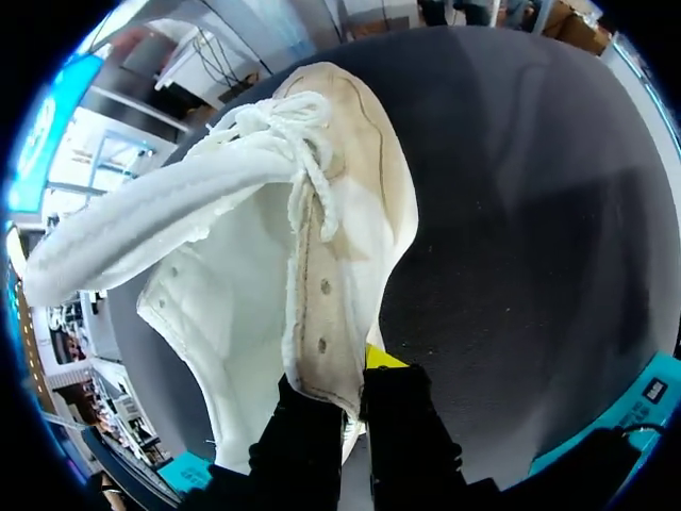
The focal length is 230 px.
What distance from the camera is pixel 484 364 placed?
17.0 cm

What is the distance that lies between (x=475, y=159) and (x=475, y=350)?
178 mm

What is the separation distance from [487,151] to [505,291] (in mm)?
132

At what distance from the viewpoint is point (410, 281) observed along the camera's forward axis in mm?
187

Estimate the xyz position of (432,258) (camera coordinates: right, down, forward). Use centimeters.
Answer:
(6.5, -0.3, 18.3)

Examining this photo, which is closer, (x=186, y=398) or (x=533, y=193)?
(x=533, y=193)

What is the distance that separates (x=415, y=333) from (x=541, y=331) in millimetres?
133

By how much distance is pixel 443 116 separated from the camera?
178 millimetres

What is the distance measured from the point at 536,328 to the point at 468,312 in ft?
0.267

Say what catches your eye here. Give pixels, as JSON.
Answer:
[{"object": "white shoe", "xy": [297, 234]}]

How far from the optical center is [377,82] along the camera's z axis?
19.2 centimetres

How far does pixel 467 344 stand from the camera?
0.574ft

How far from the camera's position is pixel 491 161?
0.169 metres

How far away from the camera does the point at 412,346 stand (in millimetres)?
187

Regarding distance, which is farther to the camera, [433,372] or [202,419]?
[202,419]

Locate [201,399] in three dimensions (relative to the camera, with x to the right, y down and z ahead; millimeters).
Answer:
(-262, 234, 258)

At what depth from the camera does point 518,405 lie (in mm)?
157

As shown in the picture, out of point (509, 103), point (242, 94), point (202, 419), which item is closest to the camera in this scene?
point (509, 103)
